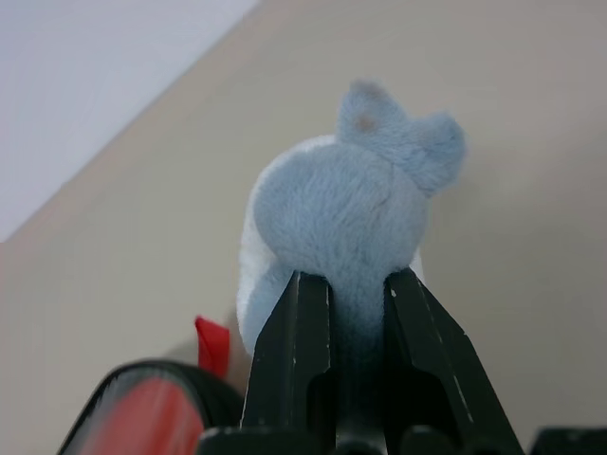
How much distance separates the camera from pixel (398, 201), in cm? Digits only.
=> 8.2
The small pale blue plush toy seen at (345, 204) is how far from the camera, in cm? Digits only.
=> 7.8
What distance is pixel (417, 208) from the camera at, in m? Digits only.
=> 0.084
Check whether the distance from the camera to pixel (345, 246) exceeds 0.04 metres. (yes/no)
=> Yes.
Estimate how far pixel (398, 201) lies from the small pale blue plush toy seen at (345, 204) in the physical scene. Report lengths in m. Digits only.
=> 0.013
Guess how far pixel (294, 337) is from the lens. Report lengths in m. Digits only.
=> 0.062
